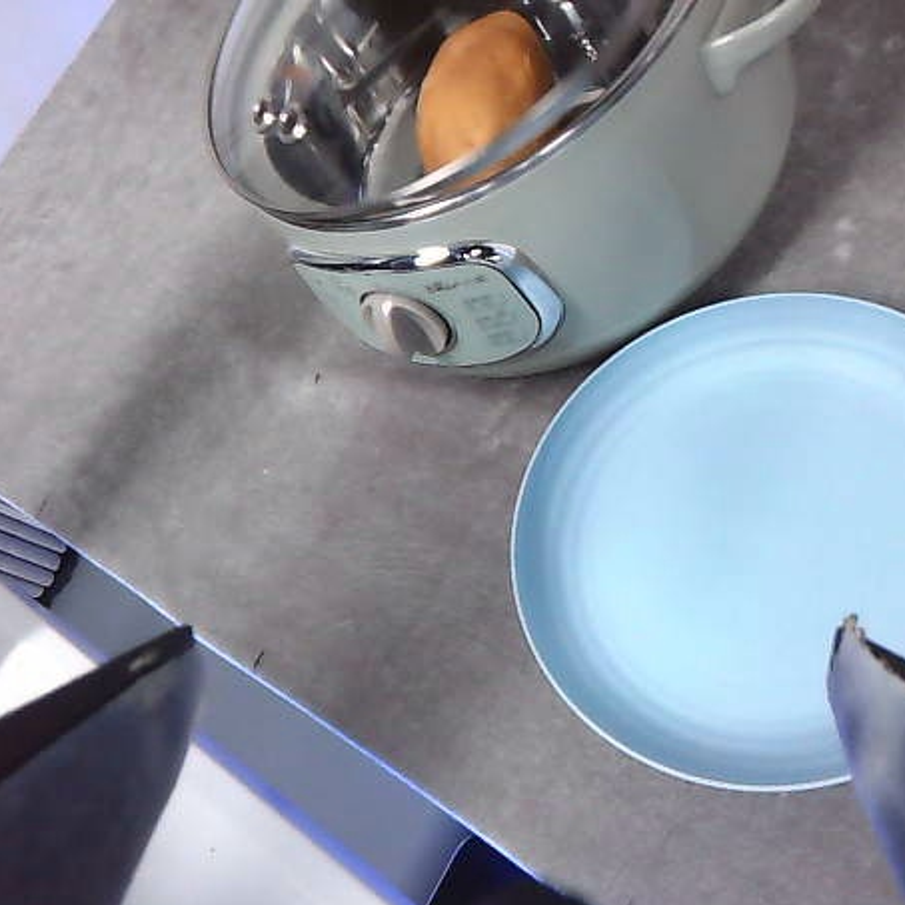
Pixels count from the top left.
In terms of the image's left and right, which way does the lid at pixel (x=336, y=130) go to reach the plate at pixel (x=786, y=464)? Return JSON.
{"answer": "right"}
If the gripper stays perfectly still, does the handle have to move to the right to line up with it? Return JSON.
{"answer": false}
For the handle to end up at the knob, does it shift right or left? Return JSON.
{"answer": "left"}
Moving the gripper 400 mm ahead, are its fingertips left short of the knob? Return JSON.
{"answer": false}
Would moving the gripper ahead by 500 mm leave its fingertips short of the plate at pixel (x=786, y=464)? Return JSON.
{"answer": false}
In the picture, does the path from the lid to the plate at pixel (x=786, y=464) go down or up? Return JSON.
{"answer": "down"}
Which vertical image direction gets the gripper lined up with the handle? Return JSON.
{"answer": "up"}
